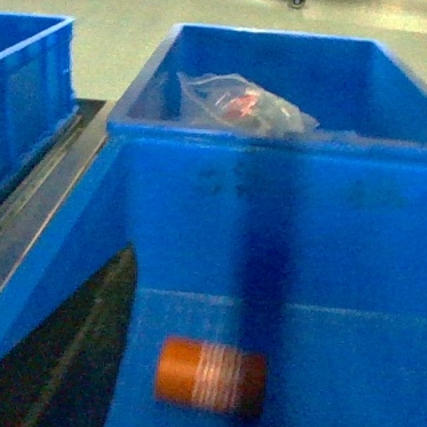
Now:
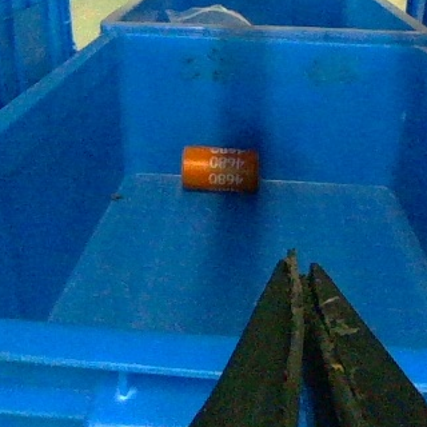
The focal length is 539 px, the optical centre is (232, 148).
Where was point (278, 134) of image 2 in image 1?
[307, 257]
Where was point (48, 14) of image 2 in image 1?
[46, 67]
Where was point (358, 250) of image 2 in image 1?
[402, 423]
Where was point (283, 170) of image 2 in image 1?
[310, 295]
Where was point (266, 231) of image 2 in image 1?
[292, 388]
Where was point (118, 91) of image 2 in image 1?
[124, 205]
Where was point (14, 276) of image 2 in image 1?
out of view
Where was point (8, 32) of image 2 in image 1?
[0, 98]
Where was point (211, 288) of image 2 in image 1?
out of view
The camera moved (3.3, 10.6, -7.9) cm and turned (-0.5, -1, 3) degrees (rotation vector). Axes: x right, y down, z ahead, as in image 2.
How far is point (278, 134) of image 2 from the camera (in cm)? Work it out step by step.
Same point in image 1: (307, 257)
Lens distortion: small
Without the rotation = (307, 257) rotated by (0.5, 1, -3) degrees = (322, 248)
Disparity in y = 248 − 134 = 114 px
Pixels from centre = 248 − 148 = 100 px
Depth = (focal length × move down − pixels from centre × move ahead) / disparity = (539 × 10.6 − 100 × (-7.9)) / 114 = (5713.4 − (-790)) / 114 = 6503.4 / 114 = 57.0 cm
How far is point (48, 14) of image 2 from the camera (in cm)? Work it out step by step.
Same point in image 1: (46, 67)
Lens distortion: small
Without the rotation = (46, 67) rotated by (0.5, 1, -3) degrees = (52, 72)
Disparity in y = 72 − 14 = 58 px
Pixels from centre = 72 − 148 = -76 px
Depth = (focal length × move down − pixels from centre × move ahead) / disparity = (539 × 10.6 − (-76) × (-7.9)) / 58 = (5713.4 − 600.4) / 58 = 5113 / 58 = 88.2 cm
